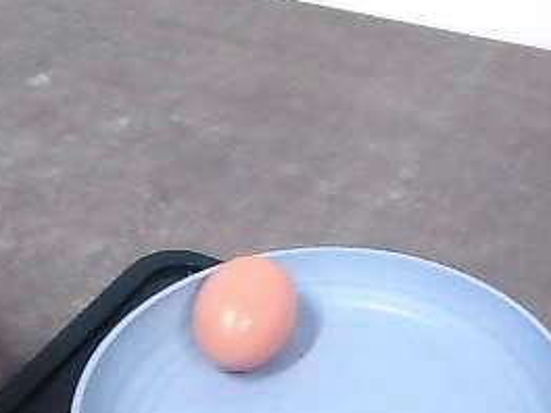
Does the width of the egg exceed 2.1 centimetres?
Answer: Yes.
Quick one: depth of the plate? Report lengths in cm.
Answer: Approx. 39.7 centimetres.
